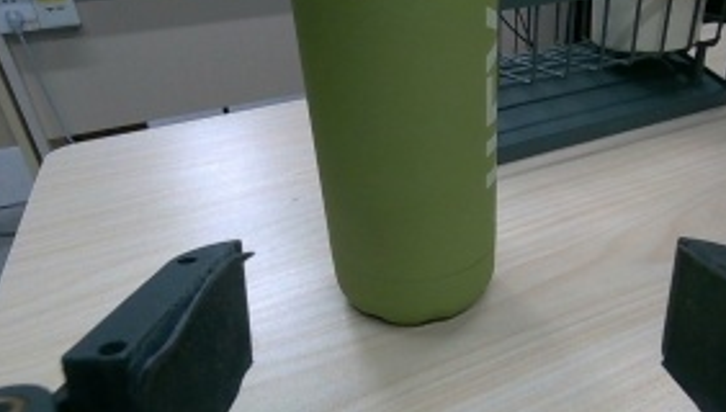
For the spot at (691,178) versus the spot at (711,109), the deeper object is the spot at (711,109).
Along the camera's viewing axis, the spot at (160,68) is 1561mm out.
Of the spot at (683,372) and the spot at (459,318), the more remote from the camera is the spot at (459,318).
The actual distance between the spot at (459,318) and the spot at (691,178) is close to 187mm.
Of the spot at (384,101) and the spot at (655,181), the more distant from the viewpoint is the spot at (655,181).
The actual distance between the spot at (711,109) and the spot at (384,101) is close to 345mm.
